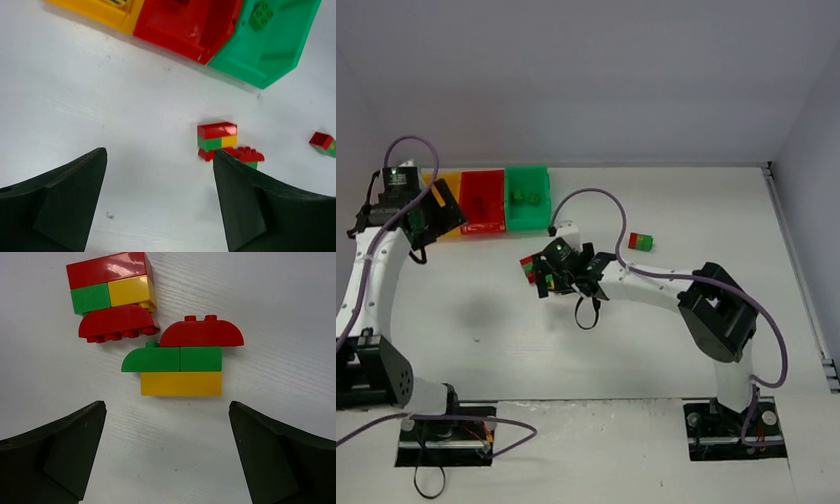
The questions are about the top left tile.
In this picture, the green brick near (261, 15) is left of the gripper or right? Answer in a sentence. Measured against the claw, the green brick near (261, 15) lies right.
